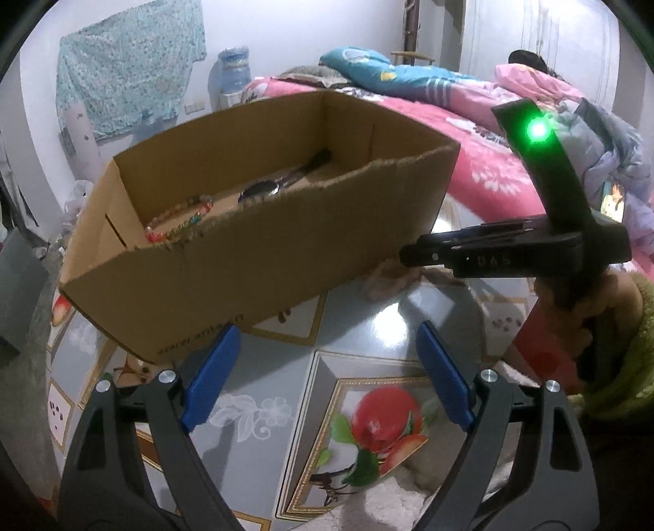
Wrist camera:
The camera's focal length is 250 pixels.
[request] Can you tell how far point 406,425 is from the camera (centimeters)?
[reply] Estimated at 13.9 centimeters.
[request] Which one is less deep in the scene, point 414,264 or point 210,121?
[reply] point 414,264
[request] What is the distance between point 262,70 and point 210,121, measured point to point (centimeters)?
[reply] It comes to 206.1 centimeters.
